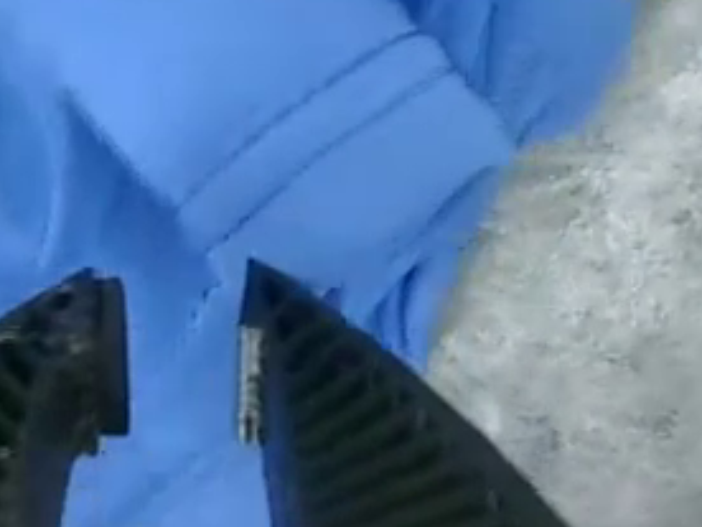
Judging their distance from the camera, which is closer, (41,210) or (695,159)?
(41,210)

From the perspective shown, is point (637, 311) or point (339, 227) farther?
point (637, 311)

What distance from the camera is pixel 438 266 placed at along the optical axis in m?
0.158

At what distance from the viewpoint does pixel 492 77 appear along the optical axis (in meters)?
0.148

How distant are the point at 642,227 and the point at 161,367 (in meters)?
0.077

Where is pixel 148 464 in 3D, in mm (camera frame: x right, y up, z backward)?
(-29, -29, -167)

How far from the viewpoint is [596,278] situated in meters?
0.186

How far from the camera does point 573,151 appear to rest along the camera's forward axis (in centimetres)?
17.7

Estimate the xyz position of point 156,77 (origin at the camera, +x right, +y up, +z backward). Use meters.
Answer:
(-0.022, 0.021, -0.129)

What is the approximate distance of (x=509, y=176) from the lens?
17.7 centimetres

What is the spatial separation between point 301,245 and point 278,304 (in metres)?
0.016

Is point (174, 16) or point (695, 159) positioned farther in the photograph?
point (695, 159)

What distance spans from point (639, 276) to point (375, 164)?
64mm

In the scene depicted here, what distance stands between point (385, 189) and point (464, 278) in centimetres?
4.6

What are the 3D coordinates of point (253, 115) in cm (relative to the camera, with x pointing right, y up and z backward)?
(-1.1, 1.7, -13.1)

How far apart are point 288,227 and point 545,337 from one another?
0.065 m

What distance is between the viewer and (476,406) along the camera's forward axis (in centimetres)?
19.5

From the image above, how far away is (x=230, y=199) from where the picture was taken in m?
0.134

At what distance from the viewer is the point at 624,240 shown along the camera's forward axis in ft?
0.602

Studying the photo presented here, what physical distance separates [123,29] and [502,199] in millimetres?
72

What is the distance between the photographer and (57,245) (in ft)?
0.469
